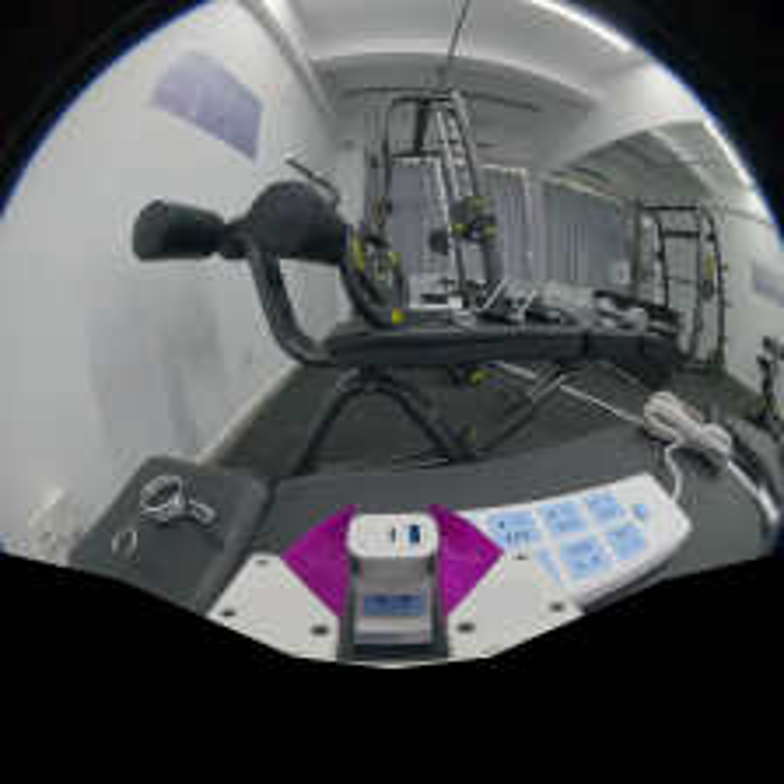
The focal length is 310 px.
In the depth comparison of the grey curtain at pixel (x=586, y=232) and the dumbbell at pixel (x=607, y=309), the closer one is the dumbbell.
